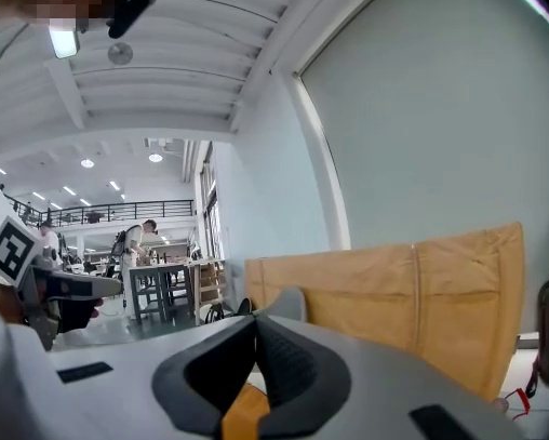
In this picture, how far from the camera is the surface at [208, 317]? I need it in feet. 4.4
Which one is more in the foreground, the surface at [264, 110] or the surface at [233, 167]? surface at [264, 110]
I want to know how far the surface at [335, 290] is from the camera. I need it in feet. 2.7
What's the distance between the surface at [293, 216] and the surface at [335, 290]? I need it in feet. 1.9
What depth does the camera see the surface at [293, 216] at? I need it in feet. 3.9
